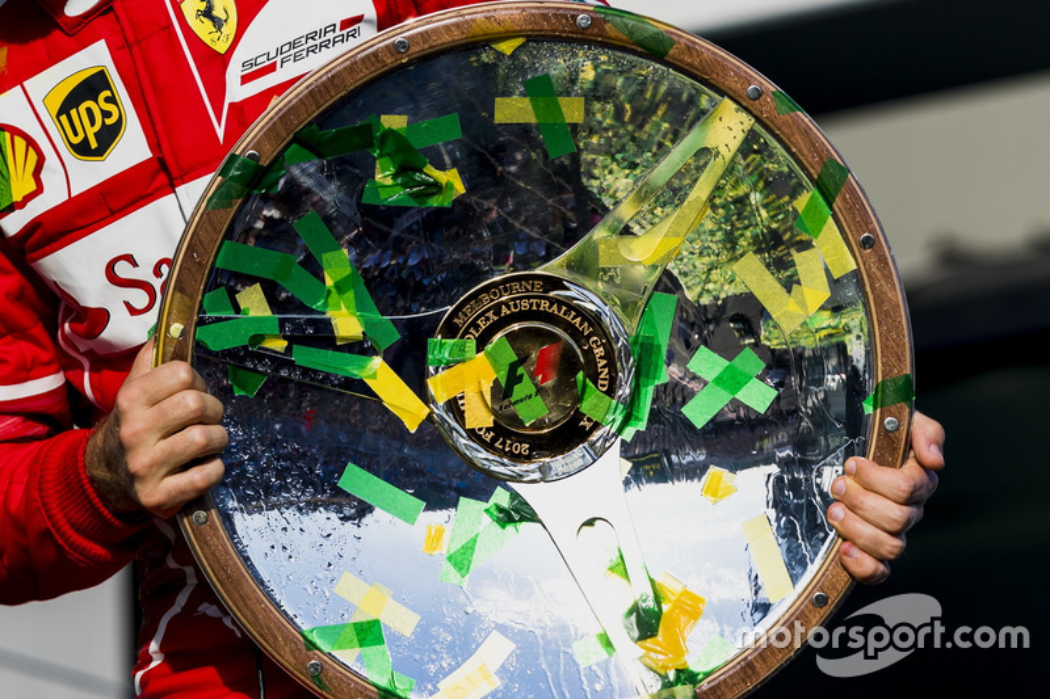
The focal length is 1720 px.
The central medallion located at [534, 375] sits 39 in from the camera.
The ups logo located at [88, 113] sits 41 in from the camera.
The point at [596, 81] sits 37 in from the camera.
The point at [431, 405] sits 39 in from the camera.
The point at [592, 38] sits 36 in from the camera.
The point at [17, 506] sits 39 in from the camera.
